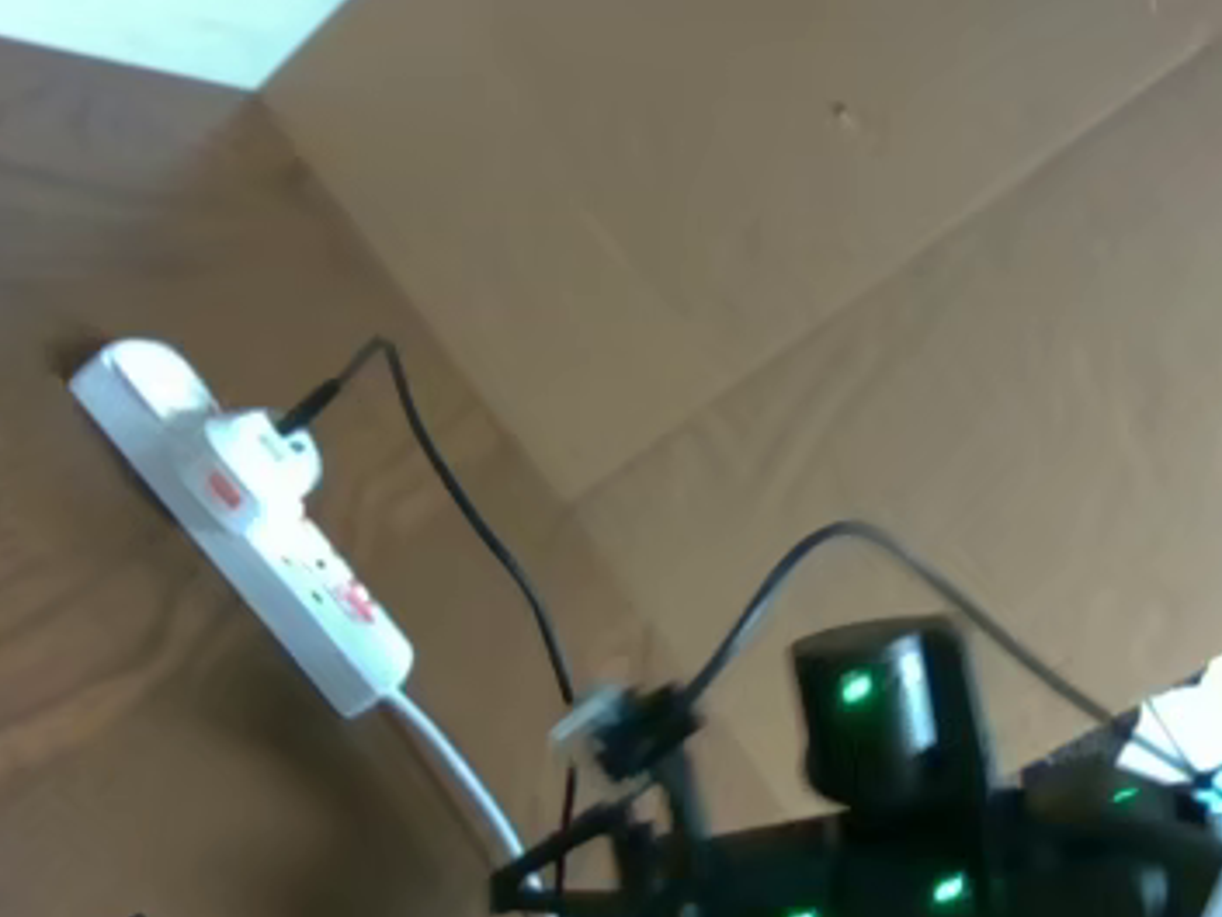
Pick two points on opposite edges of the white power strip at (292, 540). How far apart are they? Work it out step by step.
Actual size: about 20.6 cm
Edges: (125, 340), (404, 673)
Apparent size = sqrt((404 - 125)^2 + (673 - 340)^2) = 434 px
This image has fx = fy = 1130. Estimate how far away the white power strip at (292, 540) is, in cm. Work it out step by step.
Distance from the camera = focal length * actual size / apparent size = 1130 * 20.6 / 434 = 53.6 cm
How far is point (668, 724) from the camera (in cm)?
43.1
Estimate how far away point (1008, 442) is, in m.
0.894
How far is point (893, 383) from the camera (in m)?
0.896
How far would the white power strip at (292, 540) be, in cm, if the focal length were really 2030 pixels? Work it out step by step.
Distance from the camera = focal length * actual size / apparent size = 2030 * 20.6 / 434 = 96.4 cm
